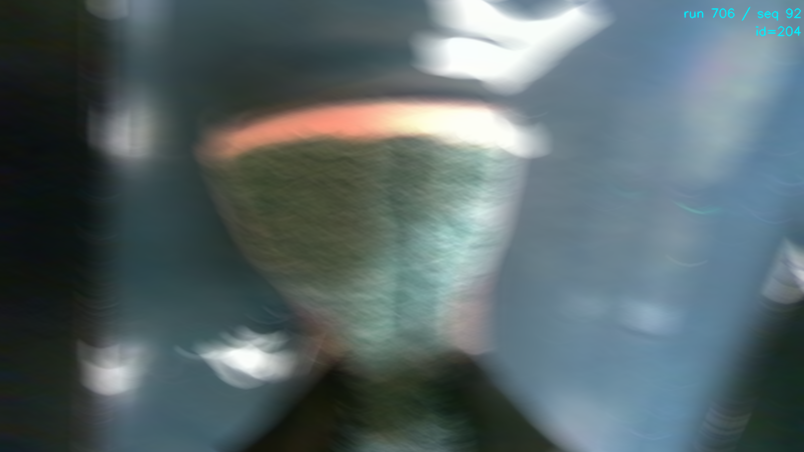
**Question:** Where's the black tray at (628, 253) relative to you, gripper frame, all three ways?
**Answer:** 5.8 cm right, 2.1 cm up, 2.0 cm forward.

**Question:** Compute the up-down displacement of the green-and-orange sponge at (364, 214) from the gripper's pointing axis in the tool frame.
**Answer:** 4.3 cm up.

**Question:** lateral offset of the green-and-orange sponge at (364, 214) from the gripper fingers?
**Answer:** 0.6 cm left.

